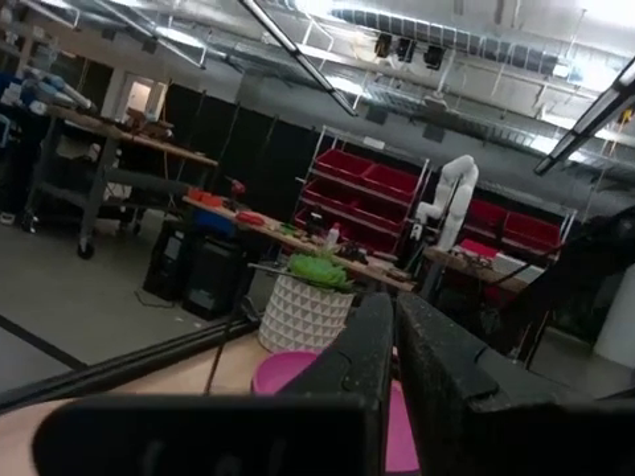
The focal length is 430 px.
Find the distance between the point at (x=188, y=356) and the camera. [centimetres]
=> 58.9cm
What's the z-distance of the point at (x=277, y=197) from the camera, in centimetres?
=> 435.8cm
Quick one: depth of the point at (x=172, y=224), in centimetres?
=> 297.8cm
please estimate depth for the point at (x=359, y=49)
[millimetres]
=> 4022mm
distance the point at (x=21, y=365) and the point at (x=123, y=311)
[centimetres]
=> 78.0cm
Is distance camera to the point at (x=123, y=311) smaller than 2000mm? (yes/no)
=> No
